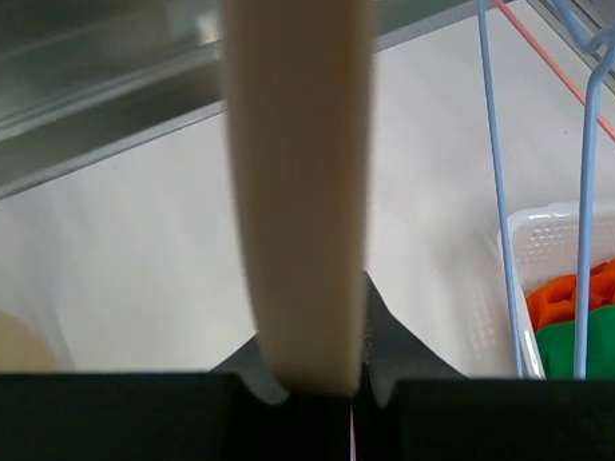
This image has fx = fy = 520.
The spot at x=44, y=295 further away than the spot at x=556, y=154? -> nope
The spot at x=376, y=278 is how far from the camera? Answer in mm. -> 560 mm
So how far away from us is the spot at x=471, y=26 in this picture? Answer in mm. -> 703 mm
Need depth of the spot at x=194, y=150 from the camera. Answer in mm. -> 606 mm
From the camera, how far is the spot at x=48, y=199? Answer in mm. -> 574 mm
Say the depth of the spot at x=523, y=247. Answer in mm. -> 508 mm
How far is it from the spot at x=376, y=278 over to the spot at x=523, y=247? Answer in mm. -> 155 mm
